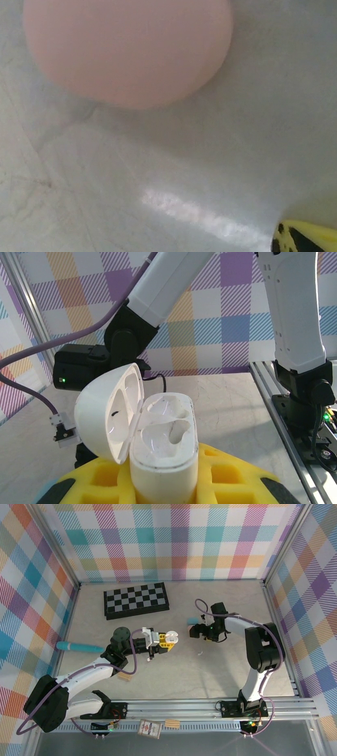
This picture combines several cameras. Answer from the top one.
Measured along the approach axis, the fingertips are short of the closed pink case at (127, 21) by 1.2 cm.
